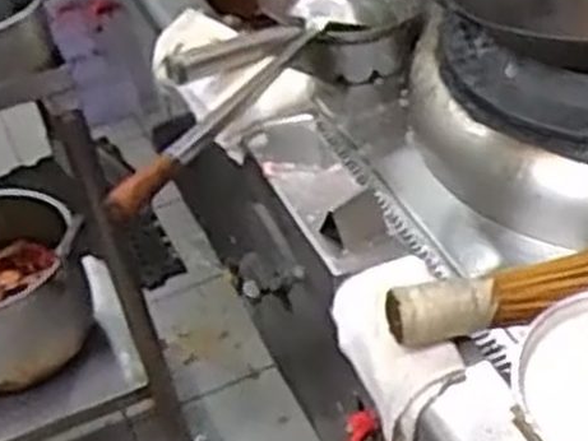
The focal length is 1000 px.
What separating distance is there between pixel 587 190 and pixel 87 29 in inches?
48.84

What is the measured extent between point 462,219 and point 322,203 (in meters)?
0.150

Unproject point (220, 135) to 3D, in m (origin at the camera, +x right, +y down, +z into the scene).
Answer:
(-0.075, -0.086, 1.073)

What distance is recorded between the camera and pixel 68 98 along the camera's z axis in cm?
127.3

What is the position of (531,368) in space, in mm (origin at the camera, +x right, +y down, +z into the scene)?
(171, 107, 706)

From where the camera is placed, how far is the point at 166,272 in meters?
2.130

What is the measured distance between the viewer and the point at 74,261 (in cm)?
155.3

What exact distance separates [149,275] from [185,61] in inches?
45.19

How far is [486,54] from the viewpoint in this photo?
1.008m

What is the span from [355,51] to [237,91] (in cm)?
19.4

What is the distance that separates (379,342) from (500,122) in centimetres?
27.0

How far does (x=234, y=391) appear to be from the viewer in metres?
1.881

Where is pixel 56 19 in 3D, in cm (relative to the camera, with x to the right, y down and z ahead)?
(-43.8, -37.1, 199.7)

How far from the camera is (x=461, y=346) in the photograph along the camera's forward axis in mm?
822

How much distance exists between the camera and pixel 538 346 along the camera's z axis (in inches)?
27.89

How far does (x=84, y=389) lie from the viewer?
165.4 centimetres

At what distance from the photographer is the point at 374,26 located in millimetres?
1190
